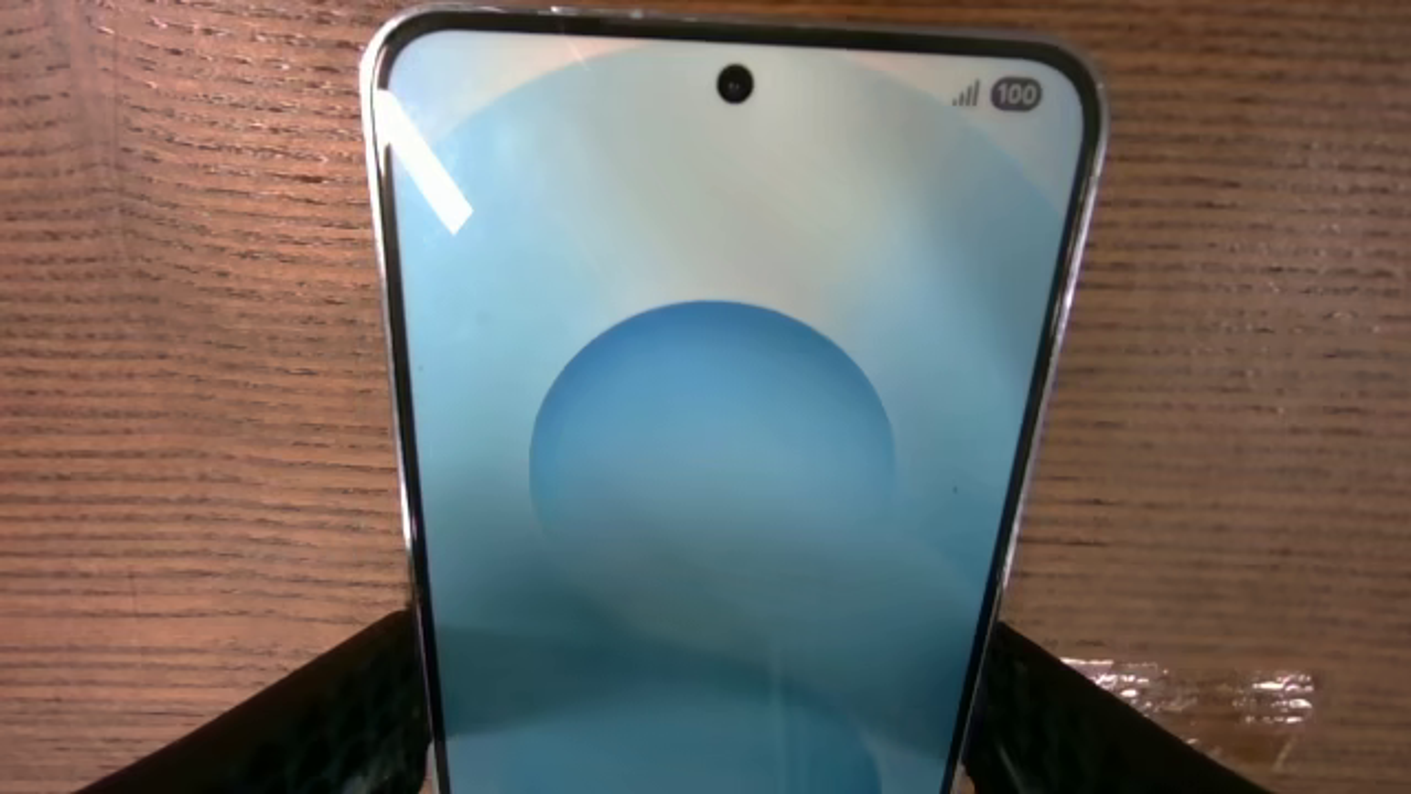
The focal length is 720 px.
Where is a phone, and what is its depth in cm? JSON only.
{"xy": [733, 221], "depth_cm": 7.1}
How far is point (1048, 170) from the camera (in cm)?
7.0
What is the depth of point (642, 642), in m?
0.088
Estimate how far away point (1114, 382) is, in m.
0.086
